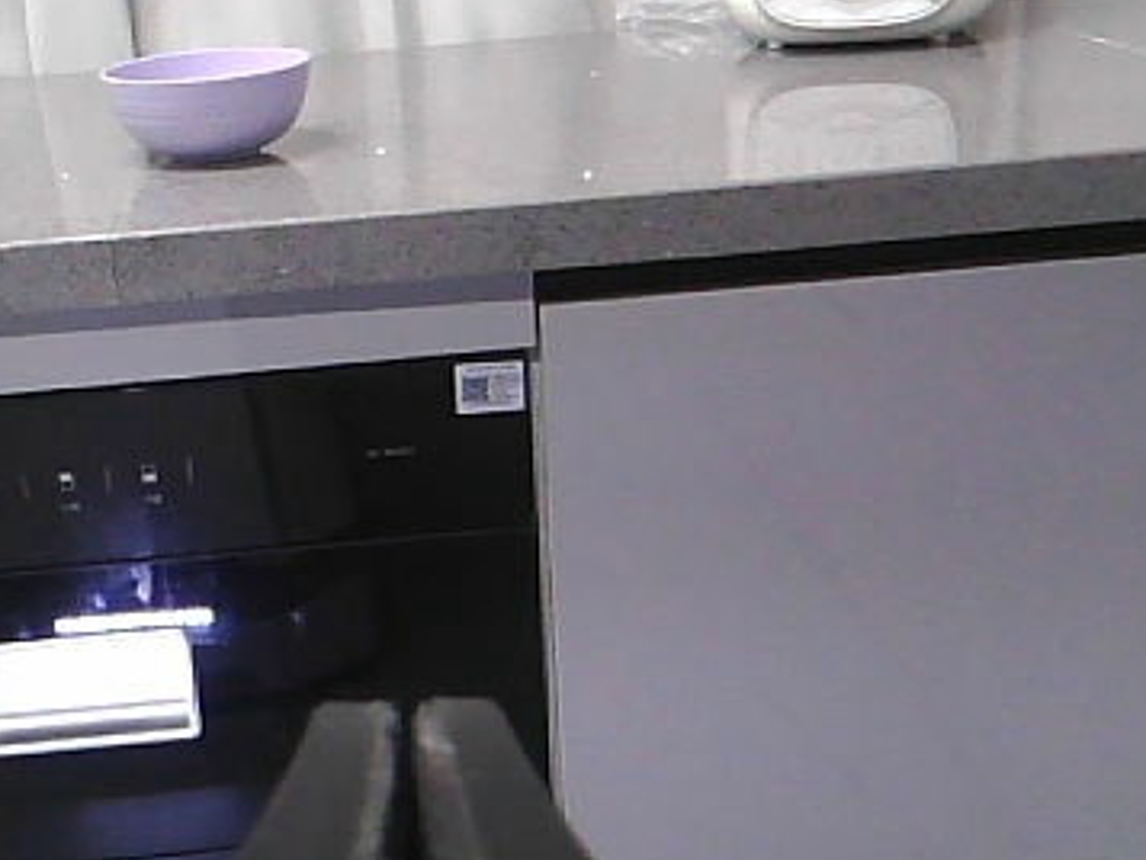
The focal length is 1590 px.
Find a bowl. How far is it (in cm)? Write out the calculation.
Pixel: (194, 104)
Opposite edges: (113, 105), (300, 105)
Span in pixels = 300 - 113 = 187 px
True span ≈ 11.4 cm
Distance from the camera = focal length · true span / span in pixels = 1590 · 11.4 / 187 = 96.9 cm
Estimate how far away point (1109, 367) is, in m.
0.907
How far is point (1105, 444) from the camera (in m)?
0.925
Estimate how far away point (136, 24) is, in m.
1.441
